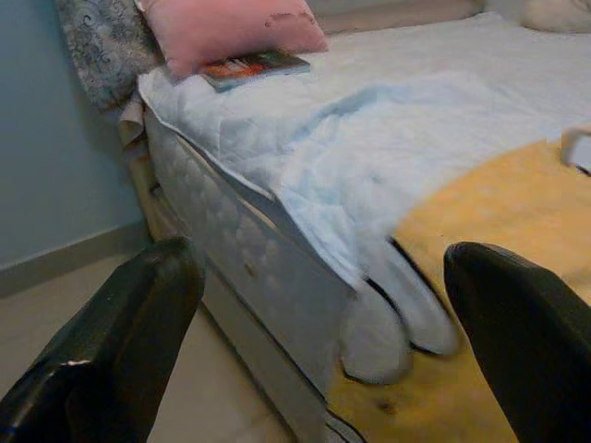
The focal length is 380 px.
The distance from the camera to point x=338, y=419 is 40.3 cm.
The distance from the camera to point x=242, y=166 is 52.1 cm.
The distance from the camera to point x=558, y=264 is 25.4 cm.
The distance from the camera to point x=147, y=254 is 8.3 cm.
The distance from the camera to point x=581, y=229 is 27.8 cm.
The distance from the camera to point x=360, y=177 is 39.2 cm.
